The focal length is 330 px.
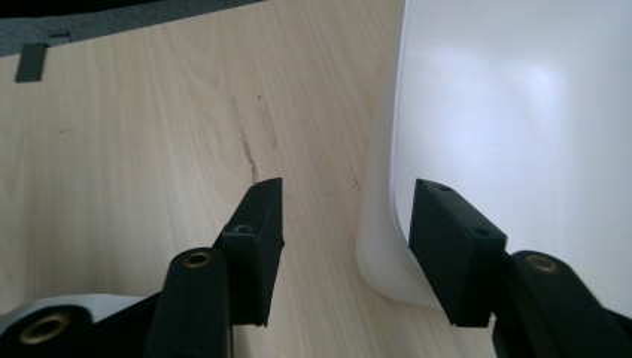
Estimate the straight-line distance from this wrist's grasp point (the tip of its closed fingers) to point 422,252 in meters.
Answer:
0.033

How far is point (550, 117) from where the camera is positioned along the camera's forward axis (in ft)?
0.974

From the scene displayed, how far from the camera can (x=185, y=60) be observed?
0.318m

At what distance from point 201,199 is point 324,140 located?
0.116m

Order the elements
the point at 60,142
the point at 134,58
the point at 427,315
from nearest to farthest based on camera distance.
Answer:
the point at 427,315 < the point at 60,142 < the point at 134,58

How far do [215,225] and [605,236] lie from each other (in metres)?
0.305

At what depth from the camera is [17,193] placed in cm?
26.7

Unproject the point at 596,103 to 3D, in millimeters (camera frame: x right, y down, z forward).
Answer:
(237, -63, 271)

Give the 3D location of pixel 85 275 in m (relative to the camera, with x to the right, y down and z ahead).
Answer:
(-0.176, 0.073, 0.245)

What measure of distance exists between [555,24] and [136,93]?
1.254 ft

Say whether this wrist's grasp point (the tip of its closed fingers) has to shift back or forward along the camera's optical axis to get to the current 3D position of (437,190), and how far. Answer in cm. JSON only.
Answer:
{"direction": "back", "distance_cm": 2.0}

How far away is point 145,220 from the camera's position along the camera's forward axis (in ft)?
0.858

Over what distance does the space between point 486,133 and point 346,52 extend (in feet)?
0.508

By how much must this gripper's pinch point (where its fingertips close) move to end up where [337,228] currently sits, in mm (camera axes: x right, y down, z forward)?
(9, 34, 149)

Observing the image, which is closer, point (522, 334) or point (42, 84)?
point (522, 334)

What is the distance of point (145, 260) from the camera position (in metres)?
0.250

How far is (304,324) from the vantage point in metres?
0.236

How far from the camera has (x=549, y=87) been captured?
0.992ft

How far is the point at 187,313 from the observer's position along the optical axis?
0.053 metres

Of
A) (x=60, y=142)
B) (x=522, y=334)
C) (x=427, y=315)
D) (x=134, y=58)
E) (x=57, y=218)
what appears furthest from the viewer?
(x=134, y=58)

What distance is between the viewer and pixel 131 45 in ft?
1.062

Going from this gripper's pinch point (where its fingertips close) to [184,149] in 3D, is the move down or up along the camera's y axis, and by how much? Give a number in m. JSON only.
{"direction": "up", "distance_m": 0.032}

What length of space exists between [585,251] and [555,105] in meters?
0.133

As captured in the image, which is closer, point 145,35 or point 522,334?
point 522,334

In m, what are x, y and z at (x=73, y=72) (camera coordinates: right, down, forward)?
(-0.234, -0.103, 0.311)

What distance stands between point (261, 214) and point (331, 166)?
0.203m

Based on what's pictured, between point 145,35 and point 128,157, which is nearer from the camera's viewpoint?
point 128,157
